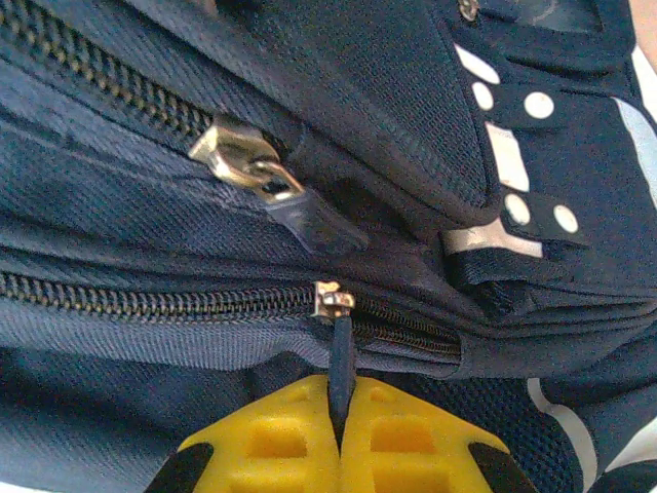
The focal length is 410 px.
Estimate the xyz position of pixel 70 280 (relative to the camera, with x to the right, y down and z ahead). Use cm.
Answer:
(-4.7, 0.6, 7.4)

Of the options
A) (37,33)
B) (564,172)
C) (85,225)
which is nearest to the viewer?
(37,33)

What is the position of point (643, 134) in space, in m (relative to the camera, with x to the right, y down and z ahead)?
(0.178, -0.066, 0.226)

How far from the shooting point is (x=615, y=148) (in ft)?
0.709

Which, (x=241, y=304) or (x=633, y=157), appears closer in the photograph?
(x=241, y=304)

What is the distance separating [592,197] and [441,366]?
138mm

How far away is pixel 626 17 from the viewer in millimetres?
240

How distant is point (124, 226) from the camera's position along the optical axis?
0.078m

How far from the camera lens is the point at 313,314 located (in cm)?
8.9

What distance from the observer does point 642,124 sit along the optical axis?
228 mm

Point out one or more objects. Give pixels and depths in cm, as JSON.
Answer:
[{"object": "zip", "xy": [154, 298], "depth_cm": 7.9}, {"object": "small metal slider", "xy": [332, 299], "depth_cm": 8.9}]

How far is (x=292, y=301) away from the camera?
8.9cm

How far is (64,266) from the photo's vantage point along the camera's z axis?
74mm

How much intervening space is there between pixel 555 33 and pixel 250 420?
0.256 meters

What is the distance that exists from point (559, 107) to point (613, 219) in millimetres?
63

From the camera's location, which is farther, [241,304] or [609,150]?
[609,150]

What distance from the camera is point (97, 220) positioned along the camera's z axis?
0.249 feet

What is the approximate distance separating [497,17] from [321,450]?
0.233m
